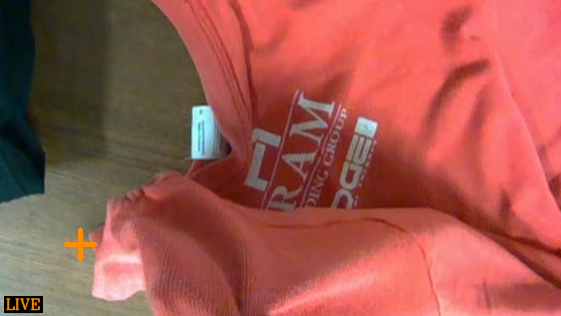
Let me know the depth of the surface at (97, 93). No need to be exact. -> Approximately 27 cm.
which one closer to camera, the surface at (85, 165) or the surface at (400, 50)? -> The surface at (85, 165).
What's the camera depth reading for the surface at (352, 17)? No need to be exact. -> Approximately 30 cm.
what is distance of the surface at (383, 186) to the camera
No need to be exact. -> Approximately 31 cm.
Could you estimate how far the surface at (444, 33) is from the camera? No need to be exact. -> Approximately 31 cm.
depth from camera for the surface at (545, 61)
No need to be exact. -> Approximately 33 cm.
